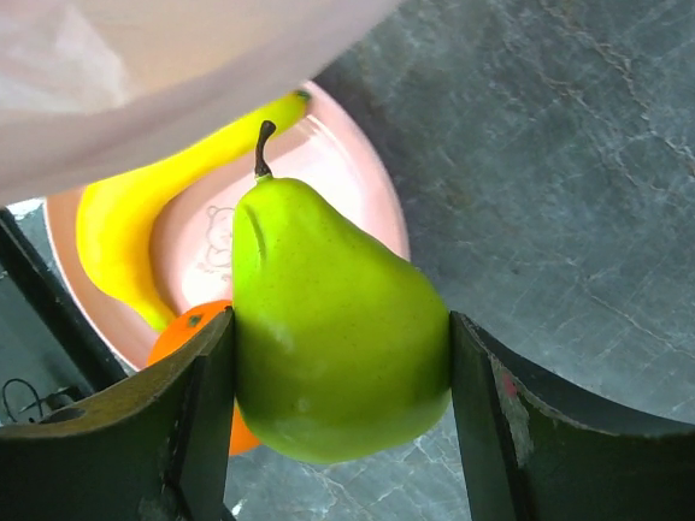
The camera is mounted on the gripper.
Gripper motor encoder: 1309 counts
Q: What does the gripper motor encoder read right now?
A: 1309 counts
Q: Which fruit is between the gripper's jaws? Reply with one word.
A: Pear
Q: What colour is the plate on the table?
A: The plate is pink.
Q: Please report how much more distance separates the camera from the shiny green pear @ 333,336 than from the spot at pixel 577,509. No need to be exact.
A: Approx. 0.06 m
Q: Distance of the shiny green pear @ 333,336 relative to the spot at pixel 625,114? No need to be exact.
A: Approx. 0.15 m
Q: I need to know: is the spot at pixel 153,303 over 0.4 m from the camera?
A: No
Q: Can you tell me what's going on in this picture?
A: A dark gripper holds a piece of fruit above a grey marbled surface, with a plate and more fruit below and a pale, blurry object in the upper left.
